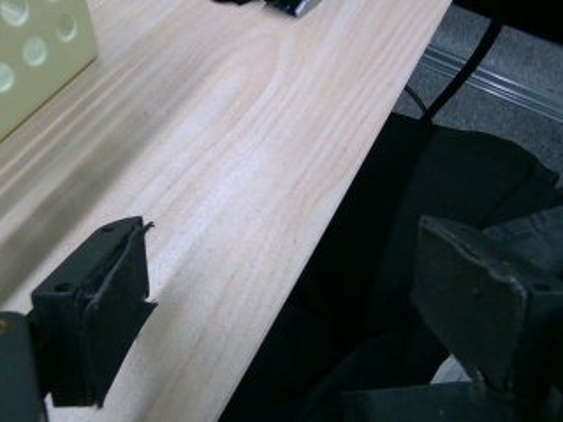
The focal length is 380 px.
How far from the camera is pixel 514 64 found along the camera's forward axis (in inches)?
43.60

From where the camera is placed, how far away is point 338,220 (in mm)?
267

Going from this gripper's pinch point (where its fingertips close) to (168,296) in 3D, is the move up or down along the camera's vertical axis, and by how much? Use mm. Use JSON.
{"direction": "down", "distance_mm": 18}

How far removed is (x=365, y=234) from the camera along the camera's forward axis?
10.33 inches

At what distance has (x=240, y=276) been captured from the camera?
11.8 centimetres

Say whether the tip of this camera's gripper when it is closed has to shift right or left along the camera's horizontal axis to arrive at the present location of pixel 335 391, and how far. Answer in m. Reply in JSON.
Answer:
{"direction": "right", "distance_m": 0.028}

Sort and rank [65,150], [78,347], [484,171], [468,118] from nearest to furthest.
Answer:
[78,347] → [65,150] → [484,171] → [468,118]

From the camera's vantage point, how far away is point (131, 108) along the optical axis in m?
0.142

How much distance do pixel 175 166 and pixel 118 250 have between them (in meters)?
0.061

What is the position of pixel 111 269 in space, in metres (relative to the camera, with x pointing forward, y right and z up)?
(0.072, -0.033, -0.011)

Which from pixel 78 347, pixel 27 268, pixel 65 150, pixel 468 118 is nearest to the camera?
pixel 78 347

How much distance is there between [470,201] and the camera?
268 millimetres

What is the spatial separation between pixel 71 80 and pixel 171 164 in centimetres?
5.7

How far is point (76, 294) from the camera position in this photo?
0.060m

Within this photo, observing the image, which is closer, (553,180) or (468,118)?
(553,180)

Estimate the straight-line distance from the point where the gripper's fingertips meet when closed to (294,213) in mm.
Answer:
19

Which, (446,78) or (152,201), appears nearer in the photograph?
(152,201)

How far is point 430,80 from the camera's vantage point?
102.9 cm

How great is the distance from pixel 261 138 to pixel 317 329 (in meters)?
0.137

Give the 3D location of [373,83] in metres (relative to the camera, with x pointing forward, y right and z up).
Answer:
(0.168, 0.039, 0.055)

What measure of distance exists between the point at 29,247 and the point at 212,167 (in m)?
0.064

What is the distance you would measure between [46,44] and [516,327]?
152 millimetres

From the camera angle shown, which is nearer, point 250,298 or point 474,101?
point 250,298

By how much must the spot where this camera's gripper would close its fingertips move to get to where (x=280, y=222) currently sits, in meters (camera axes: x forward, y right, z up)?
(0.015, -0.001, 0.004)

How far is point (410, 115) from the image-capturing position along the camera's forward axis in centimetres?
96.0

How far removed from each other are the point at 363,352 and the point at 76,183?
0.176m

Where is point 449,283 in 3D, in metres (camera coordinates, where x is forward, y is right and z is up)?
(0.086, 0.036, -0.016)
